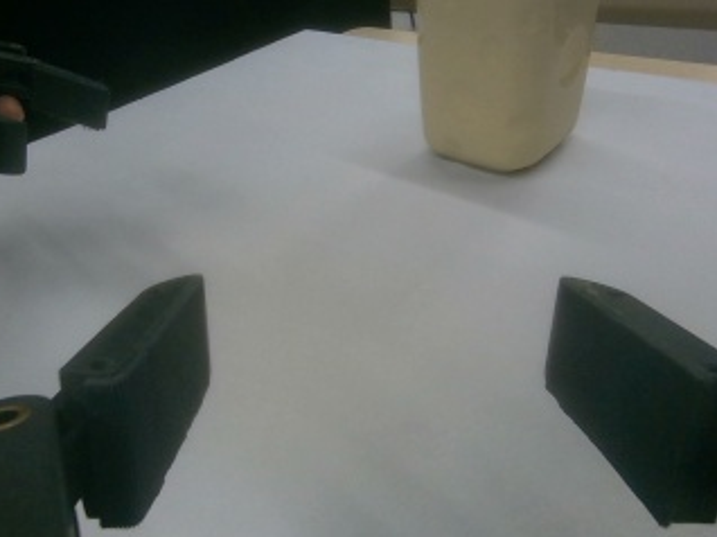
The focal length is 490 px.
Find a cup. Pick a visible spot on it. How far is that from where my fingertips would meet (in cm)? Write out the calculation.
Where the fingertips would meet: at (371, 299), depth: about 11.2 cm
Cup: at (503, 77), depth: about 26.8 cm
Ahead = object depth - fingertip depth = 26.8 - 11.2 = 15.6 cm
Right of the fingertips: about 8.5 cm
Down from the fingertips: about -11.2 cm
Total distance = sqrt(ahead^2 + right^2 + down^2) = sqrt(15.6^2 + 8.5^2 + (-11.2)^2) = 21.0 cm
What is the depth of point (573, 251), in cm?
25.0
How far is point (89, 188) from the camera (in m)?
0.386
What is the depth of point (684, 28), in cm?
139.9
